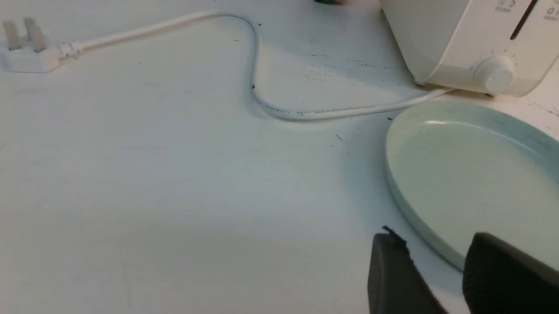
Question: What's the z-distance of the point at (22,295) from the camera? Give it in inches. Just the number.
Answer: 7.5

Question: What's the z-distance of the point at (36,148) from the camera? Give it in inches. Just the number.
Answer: 10.0

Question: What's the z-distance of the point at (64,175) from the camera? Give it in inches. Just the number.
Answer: 9.6

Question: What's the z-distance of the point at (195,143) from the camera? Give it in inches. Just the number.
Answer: 11.2

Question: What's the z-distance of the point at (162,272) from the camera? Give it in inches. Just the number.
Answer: 8.4

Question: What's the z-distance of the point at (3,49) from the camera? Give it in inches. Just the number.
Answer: 11.5

